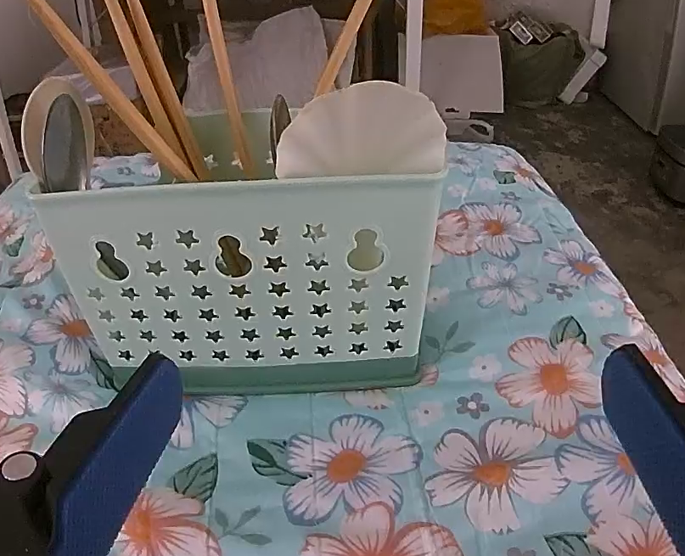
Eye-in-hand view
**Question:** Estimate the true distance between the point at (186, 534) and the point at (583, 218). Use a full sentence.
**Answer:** Taking depth into account, the point at (186, 534) and the point at (583, 218) are 1.358 m apart.

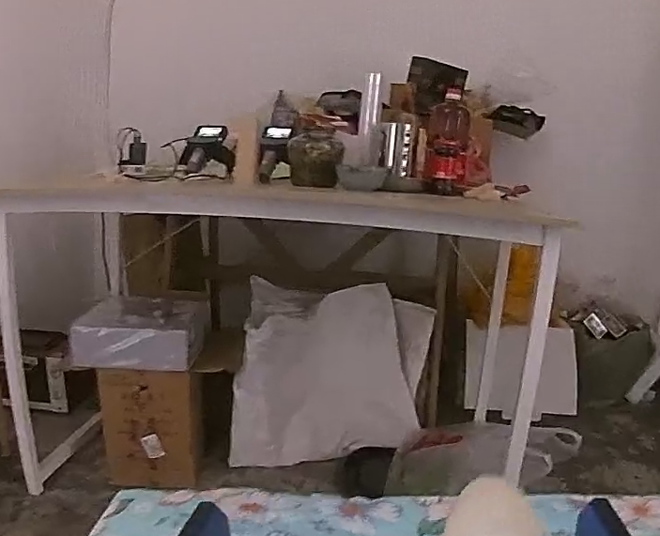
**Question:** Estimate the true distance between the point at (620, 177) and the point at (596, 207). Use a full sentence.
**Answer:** Taking depth into account, the point at (620, 177) and the point at (596, 207) are 0.162 m apart.

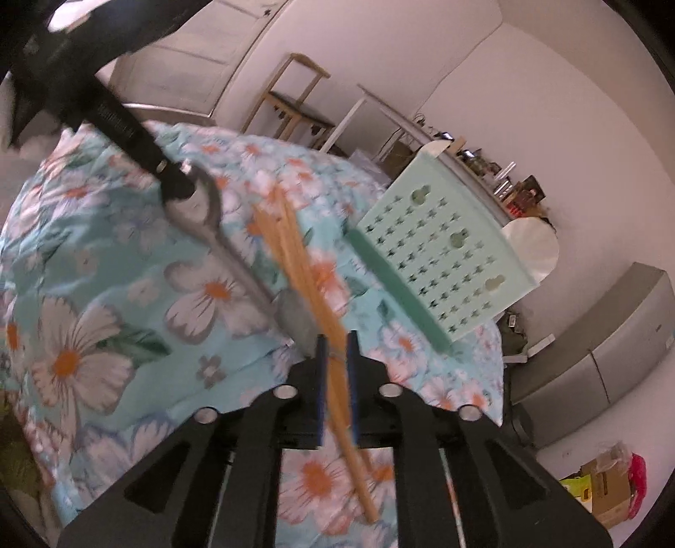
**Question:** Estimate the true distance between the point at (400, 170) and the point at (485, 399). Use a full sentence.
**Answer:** Taking depth into account, the point at (400, 170) and the point at (485, 399) are 1.864 m apart.

